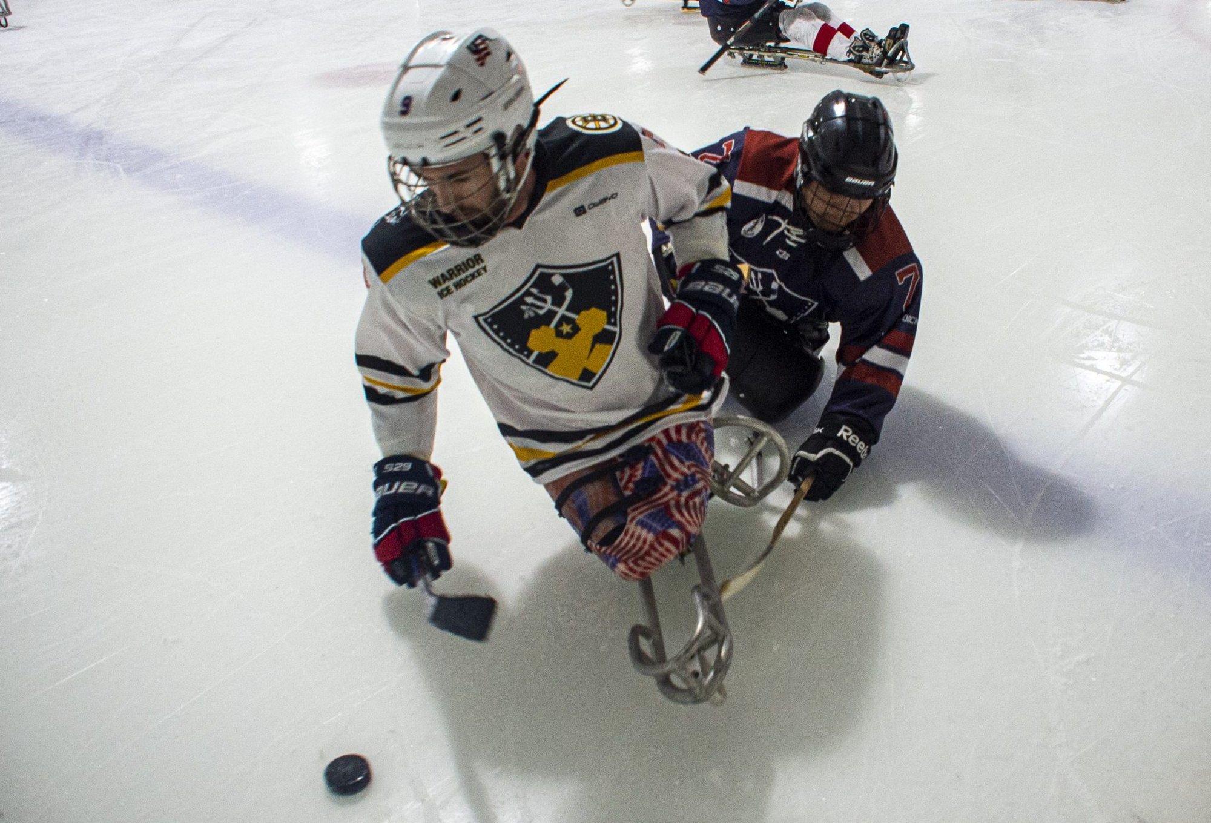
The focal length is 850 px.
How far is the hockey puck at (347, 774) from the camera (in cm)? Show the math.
Edges: (324, 774), (371, 774)
Real size ≈ 7.9 cm
Apparent size = 371 - 324 = 47 px
Depth = focal length · real size / apparent size = 850 · 7.9 / 47 = 142.9 cm
